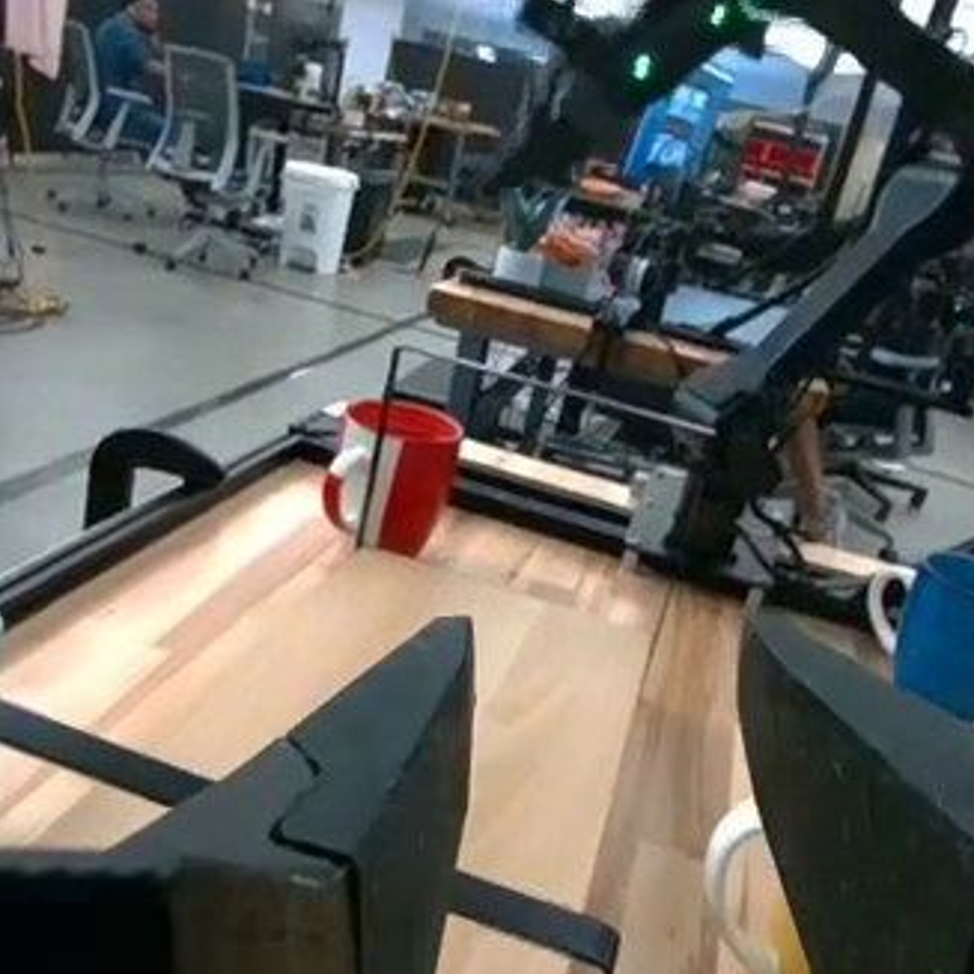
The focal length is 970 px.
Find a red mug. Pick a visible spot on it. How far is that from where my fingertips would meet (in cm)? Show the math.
Where the fingertips would meet: at (620, 662), depth: about 11.0 cm
Red mug: at (400, 427), depth: about 71.7 cm
Forward = object depth - fingertip depth = 71.7 - 11.0 = 60.7 cm
Right of the fingertips: about -10.7 cm
Down from the fingertips: about -6.8 cm
Distance = sqrt(forward^2 + right^2 + down^2) = sqrt(60.7^2 + (-10.7)^2 + (-6.8)^2) = 62.0 cm
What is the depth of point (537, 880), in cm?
42.9
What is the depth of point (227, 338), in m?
4.300
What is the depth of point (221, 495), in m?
0.747
